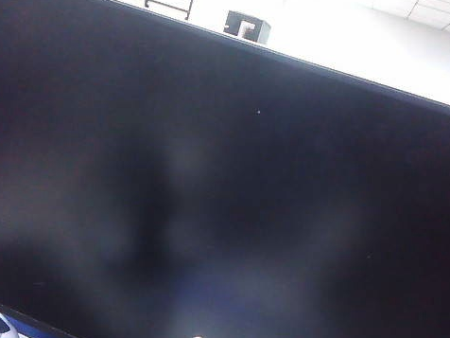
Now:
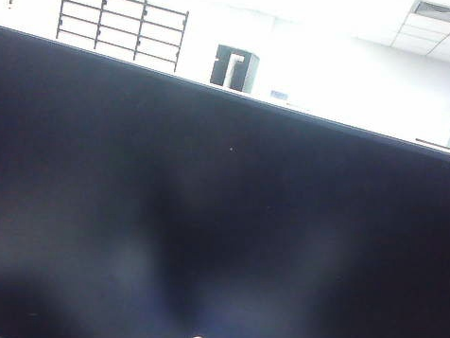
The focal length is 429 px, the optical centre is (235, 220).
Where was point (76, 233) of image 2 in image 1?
[84, 199]
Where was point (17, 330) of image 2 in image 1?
[22, 299]
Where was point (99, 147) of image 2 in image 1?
[111, 105]
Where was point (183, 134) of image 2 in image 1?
[204, 93]
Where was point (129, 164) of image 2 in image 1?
[144, 125]
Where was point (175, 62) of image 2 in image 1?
hidden
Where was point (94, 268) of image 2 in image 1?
[103, 237]
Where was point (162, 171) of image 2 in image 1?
[179, 134]
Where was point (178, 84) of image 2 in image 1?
[199, 35]
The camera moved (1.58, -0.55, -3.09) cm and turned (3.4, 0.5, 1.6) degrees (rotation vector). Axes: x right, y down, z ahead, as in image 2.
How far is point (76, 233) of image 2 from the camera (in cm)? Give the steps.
Same point in image 1: (84, 199)
Lens distortion: small
With the camera's turn undone = (84, 199) rotated by (-3.4, -0.5, -1.6) degrees = (80, 229)
Parallax in x = 80 - 76 = 4 px, too small to triangulate
Depth by eye: about 46.0 cm
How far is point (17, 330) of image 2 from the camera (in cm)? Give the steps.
Same point in image 1: (22, 299)
Lens distortion: small
With the camera's turn undone = (22, 299) rotated by (-3.4, -0.5, -1.6) degrees = (17, 332)
Parallax in y = 332 - 330 = 2 px, too small to triangulate
Depth by eye: about 51.6 cm
